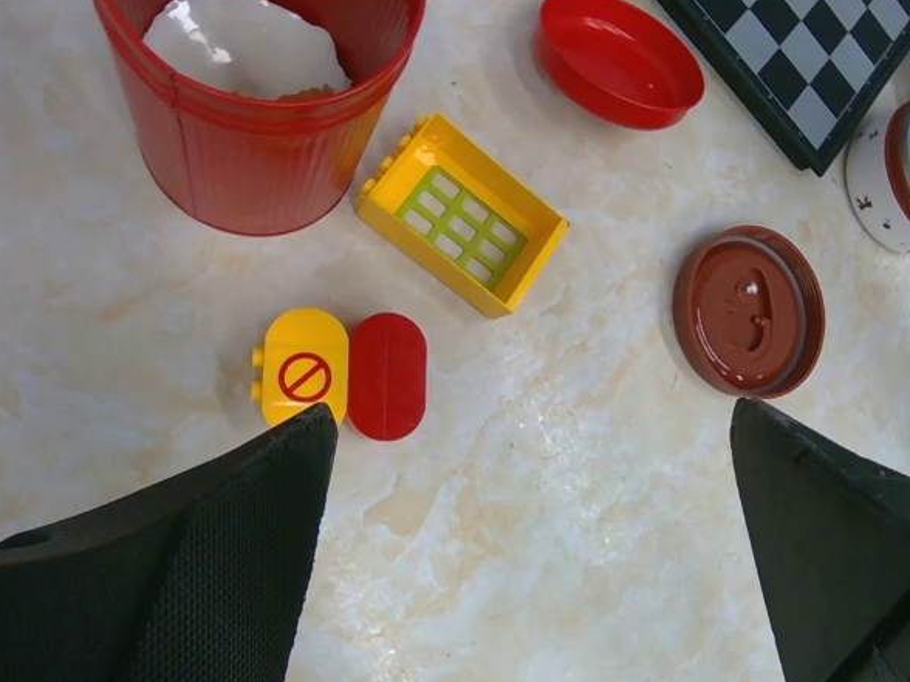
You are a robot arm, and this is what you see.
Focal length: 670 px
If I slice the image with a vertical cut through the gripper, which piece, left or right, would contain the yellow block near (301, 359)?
Left

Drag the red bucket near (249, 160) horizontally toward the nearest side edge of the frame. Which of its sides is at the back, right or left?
Right

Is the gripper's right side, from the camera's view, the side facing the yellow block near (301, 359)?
No

